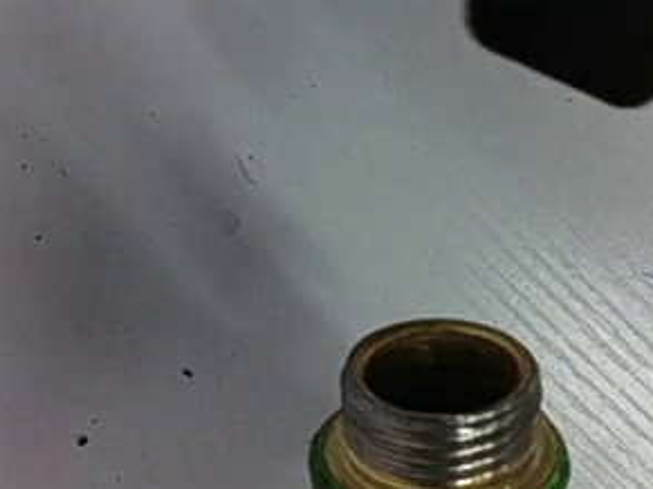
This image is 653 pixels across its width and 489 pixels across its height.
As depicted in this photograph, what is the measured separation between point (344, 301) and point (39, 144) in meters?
0.091

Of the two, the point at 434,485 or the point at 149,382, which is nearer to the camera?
the point at 434,485

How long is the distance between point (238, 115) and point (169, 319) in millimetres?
54

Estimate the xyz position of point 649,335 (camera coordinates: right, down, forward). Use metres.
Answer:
(0.081, 0.025, 0.181)

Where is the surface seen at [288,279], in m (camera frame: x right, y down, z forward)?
(-0.009, 0.009, 0.189)

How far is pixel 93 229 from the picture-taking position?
0.193 m

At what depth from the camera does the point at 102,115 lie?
193 millimetres

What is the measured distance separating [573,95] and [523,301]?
2.11 inches

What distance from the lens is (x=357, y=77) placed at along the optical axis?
0.615 feet

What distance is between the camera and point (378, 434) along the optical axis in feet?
0.223

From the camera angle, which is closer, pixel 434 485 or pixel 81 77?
pixel 434 485

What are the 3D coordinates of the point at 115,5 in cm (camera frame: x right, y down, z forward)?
(-5.8, -6.2, 19.3)

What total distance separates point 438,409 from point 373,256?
0.356ft

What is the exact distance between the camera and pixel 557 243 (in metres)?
0.183

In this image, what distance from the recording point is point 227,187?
0.190 meters

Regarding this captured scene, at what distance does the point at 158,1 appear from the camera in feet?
0.630

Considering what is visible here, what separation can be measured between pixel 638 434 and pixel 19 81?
18.8cm

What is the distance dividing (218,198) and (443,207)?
0.183ft

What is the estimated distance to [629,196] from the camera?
7.14 inches

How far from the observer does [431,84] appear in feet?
0.609

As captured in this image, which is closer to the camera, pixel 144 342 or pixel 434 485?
pixel 434 485
